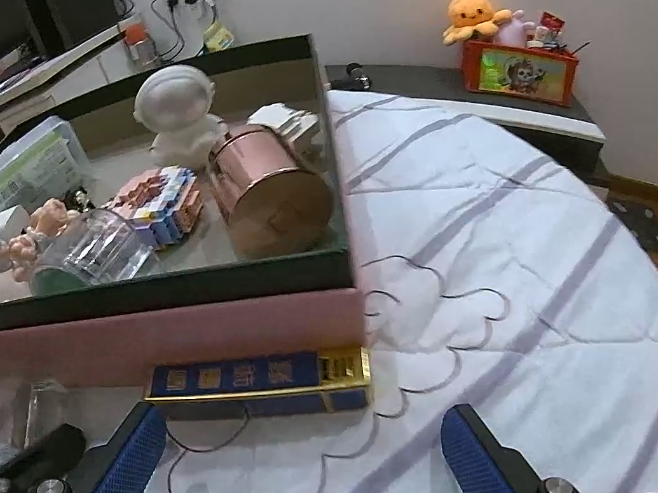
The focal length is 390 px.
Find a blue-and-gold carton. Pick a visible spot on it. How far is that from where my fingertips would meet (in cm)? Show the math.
Where the fingertips would meet: pixel (304, 413), depth ≈ 12.9 cm
Blue-and-gold carton: pixel (306, 380), depth ≈ 12.2 cm
Forward = object depth - fingertip depth = 12.2 - 12.9 = -0.7 cm
Right of the fingertips ≈ 0.1 cm
Down from the fingertips ≈ -1.3 cm
Total distance = √(forward² + right² + down²) = √((-0.7)² + 0.1² + (-1.3)²) = 1.5 cm
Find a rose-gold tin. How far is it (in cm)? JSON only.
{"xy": [274, 202], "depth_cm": 14.8}
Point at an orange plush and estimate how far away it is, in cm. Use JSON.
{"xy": [472, 16], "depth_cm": 74.7}
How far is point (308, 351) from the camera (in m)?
0.127
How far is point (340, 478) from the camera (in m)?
0.116
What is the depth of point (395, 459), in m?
0.116
